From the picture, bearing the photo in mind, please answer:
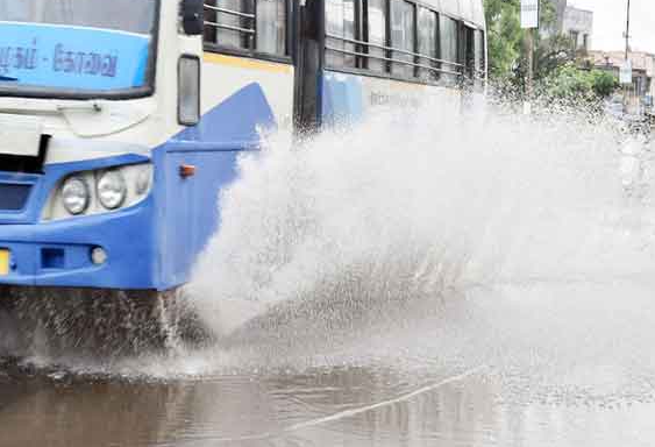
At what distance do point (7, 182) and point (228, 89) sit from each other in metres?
1.66

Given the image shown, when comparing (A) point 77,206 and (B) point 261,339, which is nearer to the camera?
(A) point 77,206

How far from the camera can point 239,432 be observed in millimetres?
6216

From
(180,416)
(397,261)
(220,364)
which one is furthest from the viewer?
(397,261)

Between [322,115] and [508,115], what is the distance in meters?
5.65

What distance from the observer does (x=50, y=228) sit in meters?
6.95

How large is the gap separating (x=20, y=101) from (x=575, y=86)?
175ft

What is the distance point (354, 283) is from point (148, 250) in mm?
3376

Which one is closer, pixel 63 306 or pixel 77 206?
pixel 77 206

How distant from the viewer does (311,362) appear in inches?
316

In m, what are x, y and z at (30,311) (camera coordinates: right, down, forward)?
(-1.98, 0.59, 8.47)

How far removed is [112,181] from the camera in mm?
7004

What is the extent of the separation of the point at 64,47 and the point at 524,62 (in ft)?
161

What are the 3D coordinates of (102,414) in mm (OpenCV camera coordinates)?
(-1143, 974, 6441)

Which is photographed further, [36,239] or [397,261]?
[397,261]

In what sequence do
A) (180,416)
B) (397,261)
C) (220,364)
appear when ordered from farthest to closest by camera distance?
(397,261) > (220,364) > (180,416)

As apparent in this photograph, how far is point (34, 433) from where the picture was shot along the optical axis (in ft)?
19.9

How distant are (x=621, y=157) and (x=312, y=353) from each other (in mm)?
15290

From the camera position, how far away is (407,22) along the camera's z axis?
40.6ft

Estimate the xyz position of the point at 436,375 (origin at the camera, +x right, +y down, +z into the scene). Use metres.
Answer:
(0.68, 0.94, 7.77)

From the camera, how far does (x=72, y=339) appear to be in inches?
321

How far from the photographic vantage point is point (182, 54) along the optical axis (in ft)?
23.7

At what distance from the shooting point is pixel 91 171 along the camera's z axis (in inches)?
275
